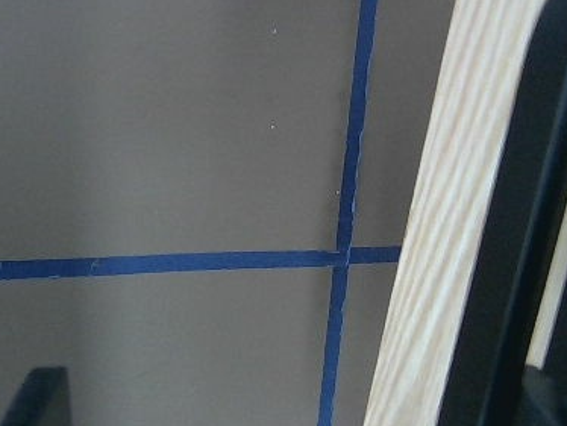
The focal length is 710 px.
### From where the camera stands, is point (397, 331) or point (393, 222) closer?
point (397, 331)

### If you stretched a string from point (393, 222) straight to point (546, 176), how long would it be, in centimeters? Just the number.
29.2

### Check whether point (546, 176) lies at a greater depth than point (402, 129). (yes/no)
no

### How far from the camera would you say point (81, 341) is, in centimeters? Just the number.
36.4

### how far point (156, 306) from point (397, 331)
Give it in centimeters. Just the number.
18.8

